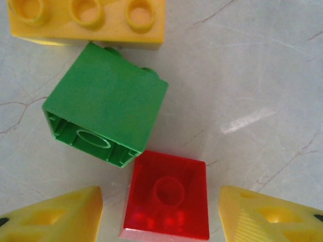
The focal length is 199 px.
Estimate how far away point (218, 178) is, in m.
0.099
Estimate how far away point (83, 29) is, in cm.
6.1
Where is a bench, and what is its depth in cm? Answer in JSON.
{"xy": [262, 75], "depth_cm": 8.9}
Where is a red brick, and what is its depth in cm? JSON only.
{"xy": [166, 199], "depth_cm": 7.6}
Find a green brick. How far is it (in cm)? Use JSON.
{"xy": [106, 106], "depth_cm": 6.4}
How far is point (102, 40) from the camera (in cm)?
6.3
